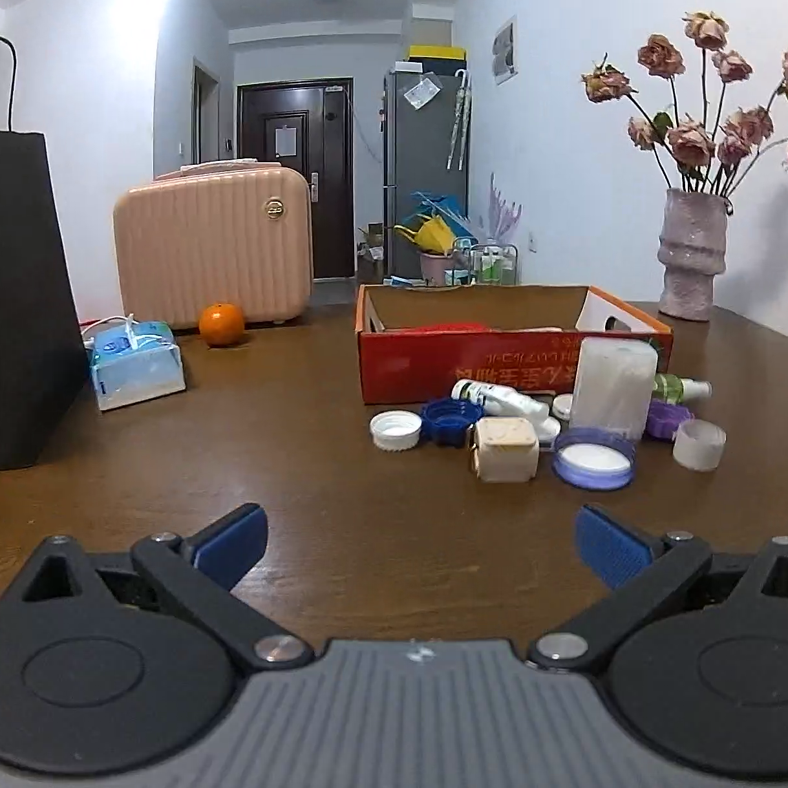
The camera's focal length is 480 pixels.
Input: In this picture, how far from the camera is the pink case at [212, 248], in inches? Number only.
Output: 24.3
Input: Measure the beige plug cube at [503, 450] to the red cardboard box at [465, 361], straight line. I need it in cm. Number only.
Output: 13.3
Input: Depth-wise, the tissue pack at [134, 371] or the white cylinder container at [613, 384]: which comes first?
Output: white cylinder container
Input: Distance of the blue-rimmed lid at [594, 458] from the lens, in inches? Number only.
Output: 13.8
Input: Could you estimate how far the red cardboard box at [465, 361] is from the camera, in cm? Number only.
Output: 43.9
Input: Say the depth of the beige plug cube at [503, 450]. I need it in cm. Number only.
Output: 32.5
